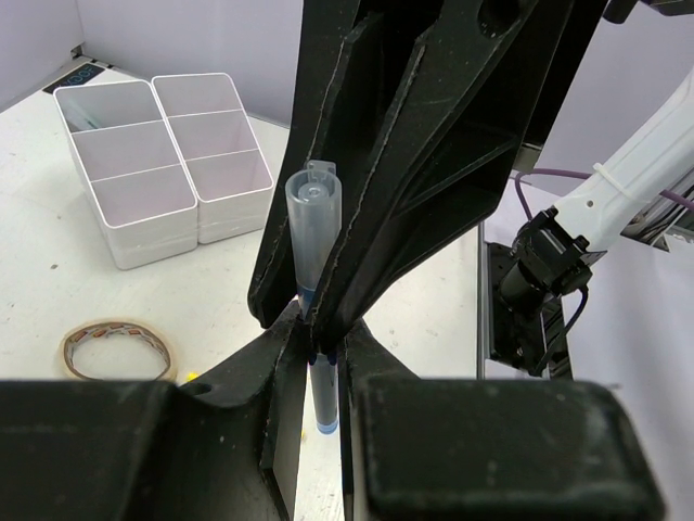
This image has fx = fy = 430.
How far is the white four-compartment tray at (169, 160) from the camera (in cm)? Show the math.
Physical size: about 18.8 cm
Edge pixels: (146, 83), (196, 245)
Apparent size = sqrt((196 - 146)^2 + (245 - 83)^2) = 170 px
Depth = focal length * physical size / apparent size = 430 * 18.8 / 170 = 47.6 cm
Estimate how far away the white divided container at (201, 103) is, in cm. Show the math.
Physical size: about 19.4 cm
Edge pixels: (196, 75), (242, 232)
Apparent size = sqrt((242 - 196)^2 + (232 - 75)^2) = 164 px
Depth = focal length * physical size / apparent size = 430 * 19.4 / 164 = 50.9 cm
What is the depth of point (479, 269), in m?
0.604
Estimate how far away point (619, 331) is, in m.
0.596
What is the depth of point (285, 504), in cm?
9.2
